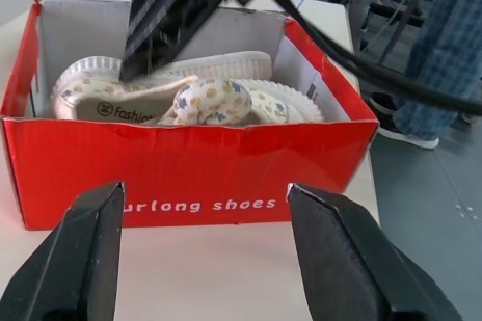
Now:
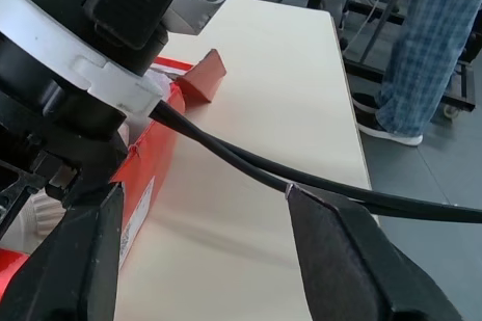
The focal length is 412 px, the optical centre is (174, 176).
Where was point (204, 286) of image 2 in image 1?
[209, 243]
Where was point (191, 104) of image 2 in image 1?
hidden
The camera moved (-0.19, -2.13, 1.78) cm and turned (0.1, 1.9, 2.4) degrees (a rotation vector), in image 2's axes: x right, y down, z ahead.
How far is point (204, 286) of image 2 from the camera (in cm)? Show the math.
In image 1: (209, 243)
Lens distortion: small
Without the rotation = (209, 243) rotated by (-0.1, -1.9, -2.4) degrees = (198, 242)
Disparity in y = 242 - 286 = -44 px
Pixels from centre = 242 - 176 = 66 px
Depth = (focal length * move down - pixels from centre * move ahead) / disparity = (412 * (-2.13) - 66 * 1.78) / (-44) = (-877.56 - 117.48) / (-44) = -995.04 / (-44) = 22.6 cm
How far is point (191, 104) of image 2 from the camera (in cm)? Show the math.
In image 1: hidden, so can't triangulate
Estimated depth ~ 38.9 cm
